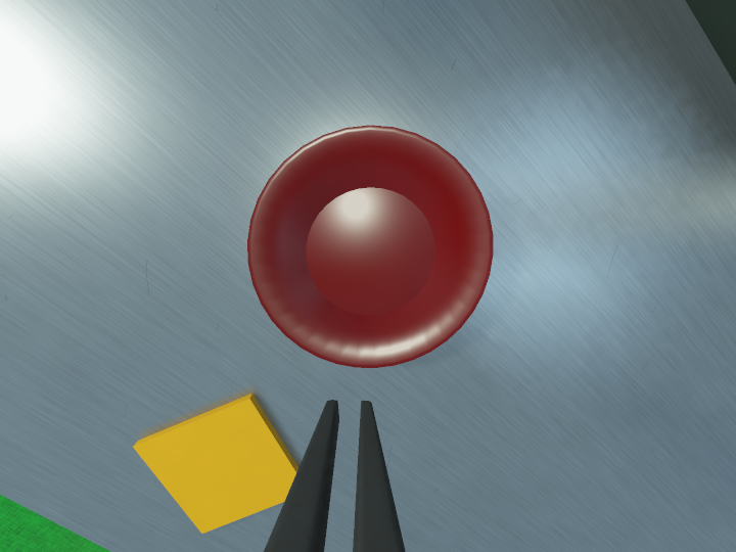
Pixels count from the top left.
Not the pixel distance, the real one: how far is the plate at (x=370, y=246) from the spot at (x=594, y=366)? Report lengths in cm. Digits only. 21.9
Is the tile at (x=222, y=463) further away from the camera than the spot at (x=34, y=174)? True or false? True
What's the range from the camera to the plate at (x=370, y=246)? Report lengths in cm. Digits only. 22.4
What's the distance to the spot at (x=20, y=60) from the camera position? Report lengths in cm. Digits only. 18.7
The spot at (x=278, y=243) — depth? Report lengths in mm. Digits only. 212
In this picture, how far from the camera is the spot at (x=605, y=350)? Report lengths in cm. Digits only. 26.1
